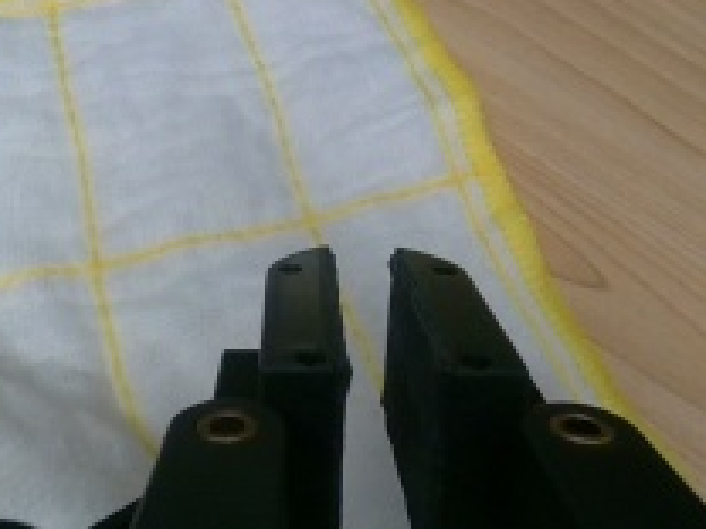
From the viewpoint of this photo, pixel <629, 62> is 7.8 in away.
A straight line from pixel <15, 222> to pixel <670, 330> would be 5.5 in long.
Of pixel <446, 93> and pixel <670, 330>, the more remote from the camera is pixel <446, 93>.
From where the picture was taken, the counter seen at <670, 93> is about 7.7 in away.
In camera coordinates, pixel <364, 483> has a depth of 4.9 in.
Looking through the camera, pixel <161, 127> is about 6.7 in away.
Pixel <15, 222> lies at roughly 6.0 in from the camera.
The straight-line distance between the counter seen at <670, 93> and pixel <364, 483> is 5.2 in.
